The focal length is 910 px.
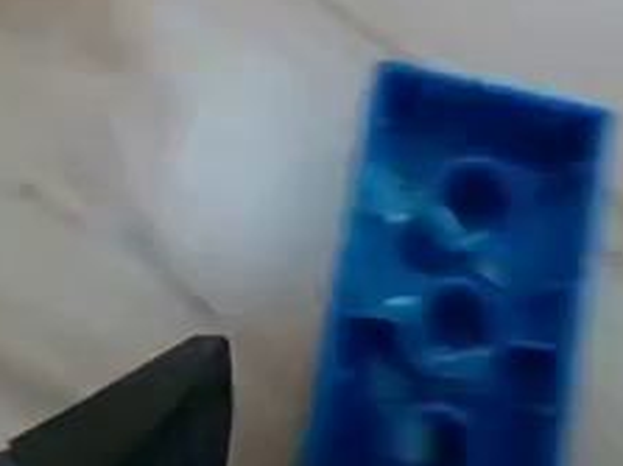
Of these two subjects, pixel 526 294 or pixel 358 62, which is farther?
pixel 358 62

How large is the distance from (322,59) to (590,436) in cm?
6.9

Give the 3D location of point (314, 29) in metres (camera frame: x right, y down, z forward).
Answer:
(0.001, -0.031, 0.138)

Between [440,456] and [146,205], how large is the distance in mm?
55

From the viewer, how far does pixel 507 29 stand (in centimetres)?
14.0

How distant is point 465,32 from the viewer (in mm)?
139

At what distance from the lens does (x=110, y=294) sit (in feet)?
0.431

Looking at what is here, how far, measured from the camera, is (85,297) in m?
0.131

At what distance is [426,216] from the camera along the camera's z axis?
118mm

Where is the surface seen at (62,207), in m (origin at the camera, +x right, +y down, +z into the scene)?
(-0.035, -0.004, 0.133)

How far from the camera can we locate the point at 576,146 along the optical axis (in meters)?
0.118

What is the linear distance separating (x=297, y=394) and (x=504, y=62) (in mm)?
59

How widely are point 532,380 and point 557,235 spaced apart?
0.063 feet

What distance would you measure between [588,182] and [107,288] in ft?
0.224

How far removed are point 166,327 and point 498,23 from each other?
68 mm

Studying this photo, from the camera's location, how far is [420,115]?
0.120 meters

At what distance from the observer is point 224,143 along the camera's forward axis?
135 millimetres

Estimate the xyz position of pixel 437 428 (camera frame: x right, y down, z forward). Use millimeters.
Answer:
(16, 25, 117)

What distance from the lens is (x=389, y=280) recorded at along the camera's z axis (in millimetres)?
118
